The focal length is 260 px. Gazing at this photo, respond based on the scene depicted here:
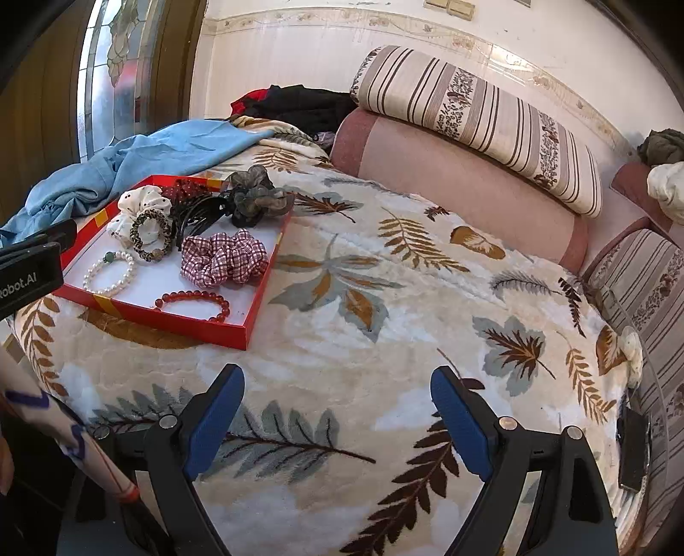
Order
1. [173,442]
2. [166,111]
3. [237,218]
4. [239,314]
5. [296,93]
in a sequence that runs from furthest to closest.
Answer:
[166,111]
[296,93]
[237,218]
[239,314]
[173,442]

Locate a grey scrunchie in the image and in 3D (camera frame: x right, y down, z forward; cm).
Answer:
[256,201], at (-9.8, -11.3, 29.1)

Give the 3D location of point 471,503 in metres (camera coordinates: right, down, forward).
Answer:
(0.106, 0.164, 0.138)

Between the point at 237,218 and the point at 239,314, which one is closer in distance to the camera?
the point at 239,314

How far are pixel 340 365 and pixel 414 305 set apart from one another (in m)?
0.131

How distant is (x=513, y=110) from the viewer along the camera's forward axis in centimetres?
45.4

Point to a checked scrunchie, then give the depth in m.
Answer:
[224,257], 0.218 m

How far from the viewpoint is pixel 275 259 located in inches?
11.68

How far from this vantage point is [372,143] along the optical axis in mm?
592

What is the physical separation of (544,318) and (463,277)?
0.176m

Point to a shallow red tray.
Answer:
[252, 305]

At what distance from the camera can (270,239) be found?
31.5cm

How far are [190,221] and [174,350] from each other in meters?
0.158

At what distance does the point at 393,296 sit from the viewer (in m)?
0.303

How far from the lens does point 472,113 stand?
0.456m

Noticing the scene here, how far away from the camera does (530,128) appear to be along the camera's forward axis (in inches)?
17.40

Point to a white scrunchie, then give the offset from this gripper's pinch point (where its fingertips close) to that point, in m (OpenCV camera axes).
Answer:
(128, 210), offset (-0.268, -0.144, 0.112)

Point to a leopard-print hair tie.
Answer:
(150, 235)

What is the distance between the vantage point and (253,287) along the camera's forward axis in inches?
9.79

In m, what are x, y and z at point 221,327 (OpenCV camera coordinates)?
(-0.086, 0.024, 0.180)

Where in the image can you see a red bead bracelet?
[193, 302]

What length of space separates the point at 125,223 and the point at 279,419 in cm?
26.5

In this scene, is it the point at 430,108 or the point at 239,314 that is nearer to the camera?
the point at 239,314
